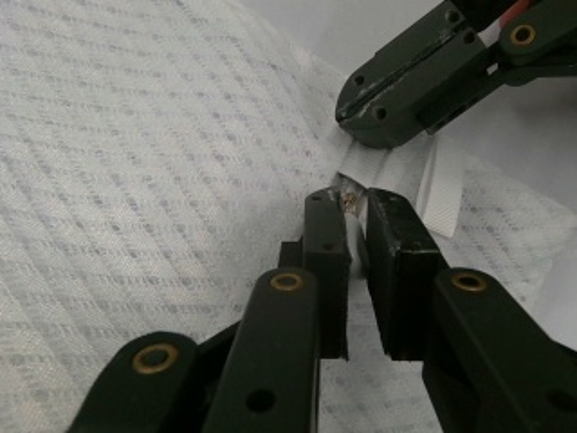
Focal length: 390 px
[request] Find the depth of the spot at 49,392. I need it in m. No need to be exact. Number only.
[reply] 0.08
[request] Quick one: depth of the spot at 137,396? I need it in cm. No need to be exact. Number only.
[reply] 5
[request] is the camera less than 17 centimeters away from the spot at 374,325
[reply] Yes
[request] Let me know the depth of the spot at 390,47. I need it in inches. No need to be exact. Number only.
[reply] 4
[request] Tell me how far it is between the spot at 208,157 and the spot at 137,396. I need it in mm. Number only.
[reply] 70
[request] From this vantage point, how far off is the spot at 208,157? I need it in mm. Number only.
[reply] 109
